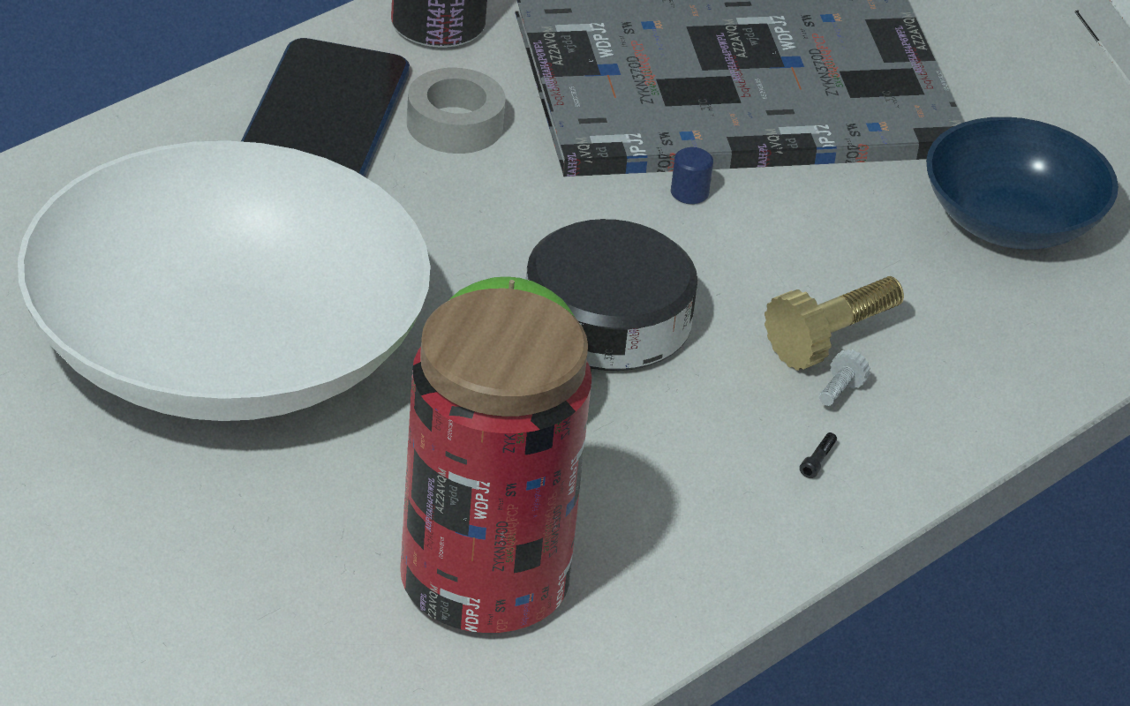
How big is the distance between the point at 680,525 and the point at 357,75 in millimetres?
374

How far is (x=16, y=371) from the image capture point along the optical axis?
1.523 meters

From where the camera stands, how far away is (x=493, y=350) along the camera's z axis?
1338 mm

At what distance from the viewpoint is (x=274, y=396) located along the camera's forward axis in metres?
1.452

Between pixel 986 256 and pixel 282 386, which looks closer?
pixel 282 386

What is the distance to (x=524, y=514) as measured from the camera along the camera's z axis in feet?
4.467

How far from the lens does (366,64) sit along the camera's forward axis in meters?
1.726

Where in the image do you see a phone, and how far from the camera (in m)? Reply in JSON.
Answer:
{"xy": [329, 101], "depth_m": 1.697}

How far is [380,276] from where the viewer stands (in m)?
1.564

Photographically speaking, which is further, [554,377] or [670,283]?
[670,283]

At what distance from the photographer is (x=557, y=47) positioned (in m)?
1.748

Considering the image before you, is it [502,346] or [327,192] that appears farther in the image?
[327,192]

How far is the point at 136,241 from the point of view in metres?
1.581

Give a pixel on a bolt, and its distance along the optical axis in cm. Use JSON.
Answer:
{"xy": [815, 323], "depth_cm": 154.7}

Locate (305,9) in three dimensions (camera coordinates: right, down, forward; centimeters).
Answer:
(-25.9, -34.4, 315.6)

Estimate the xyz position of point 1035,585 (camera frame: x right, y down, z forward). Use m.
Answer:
(0.387, 0.192, 2.601)

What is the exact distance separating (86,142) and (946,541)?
1.655 ft

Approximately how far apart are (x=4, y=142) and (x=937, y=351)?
154.8cm

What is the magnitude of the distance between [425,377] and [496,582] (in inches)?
4.06
